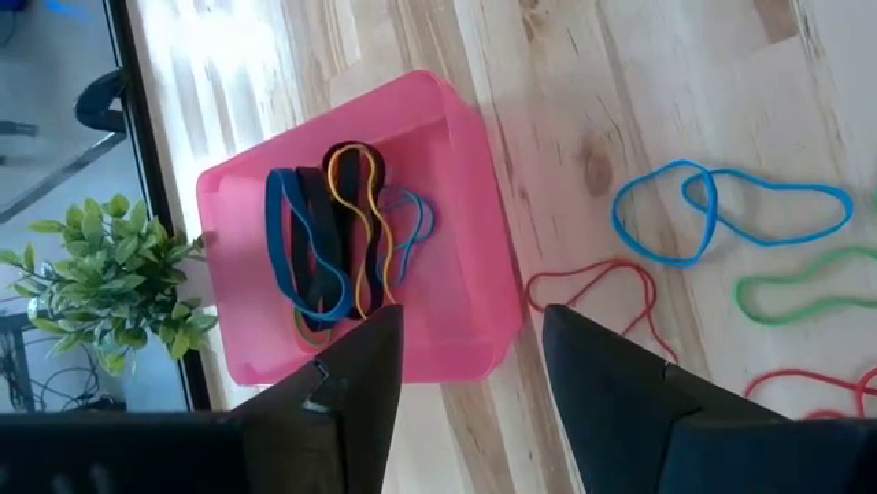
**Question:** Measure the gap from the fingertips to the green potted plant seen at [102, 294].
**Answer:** 14.4 in.

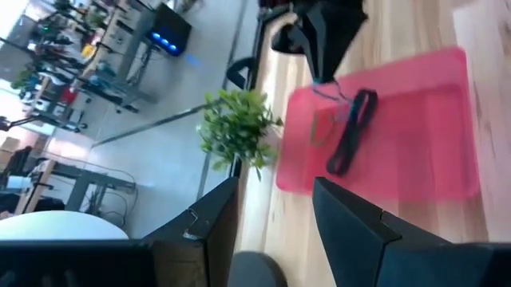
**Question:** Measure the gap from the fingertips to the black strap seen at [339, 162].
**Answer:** 13.1 in.

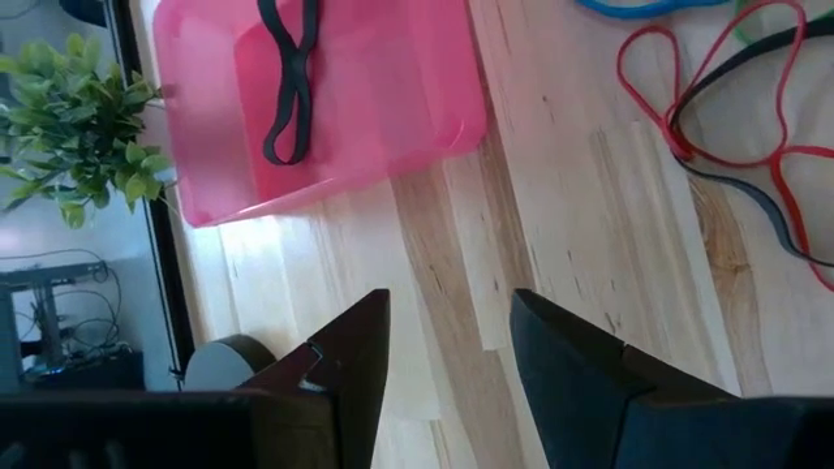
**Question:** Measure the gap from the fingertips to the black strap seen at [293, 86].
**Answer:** 11.5 in.

